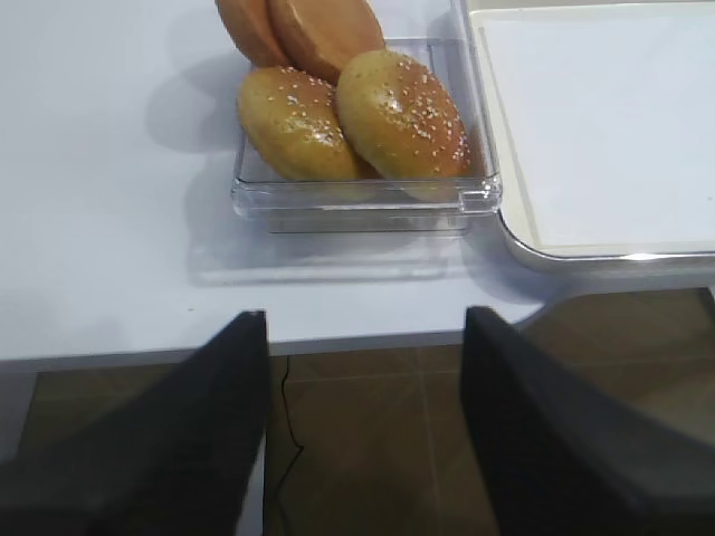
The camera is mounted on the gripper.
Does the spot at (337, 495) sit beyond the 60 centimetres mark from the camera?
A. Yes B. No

A. Yes

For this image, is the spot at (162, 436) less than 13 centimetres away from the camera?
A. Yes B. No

A. Yes

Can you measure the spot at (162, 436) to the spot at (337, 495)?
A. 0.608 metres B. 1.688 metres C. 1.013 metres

C. 1.013 metres

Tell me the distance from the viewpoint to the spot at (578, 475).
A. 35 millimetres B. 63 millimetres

B. 63 millimetres

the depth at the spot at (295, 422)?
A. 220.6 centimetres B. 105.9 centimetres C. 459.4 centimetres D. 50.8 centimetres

B. 105.9 centimetres

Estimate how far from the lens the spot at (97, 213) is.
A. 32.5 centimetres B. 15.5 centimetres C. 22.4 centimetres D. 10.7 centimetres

A. 32.5 centimetres

